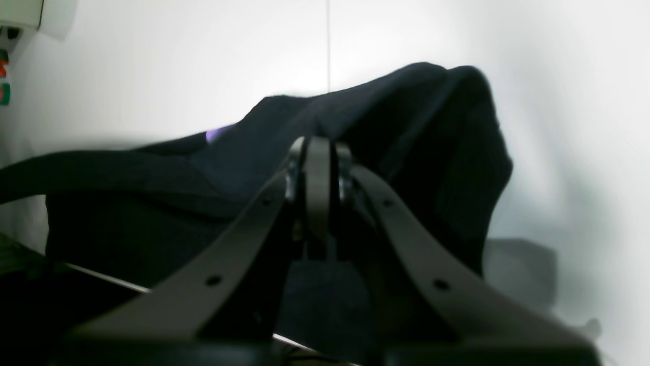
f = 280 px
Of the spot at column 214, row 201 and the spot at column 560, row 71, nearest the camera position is the spot at column 560, row 71.
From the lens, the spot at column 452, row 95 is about 171 mm away.
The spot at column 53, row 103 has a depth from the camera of 480 mm.
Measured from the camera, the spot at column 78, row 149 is 444 mm away.
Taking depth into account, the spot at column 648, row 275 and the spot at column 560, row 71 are 130 mm apart.
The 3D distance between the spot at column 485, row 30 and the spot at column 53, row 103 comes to 656 mm.
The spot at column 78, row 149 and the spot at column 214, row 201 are 348 mm apart.
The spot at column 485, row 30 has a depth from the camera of 187 mm.
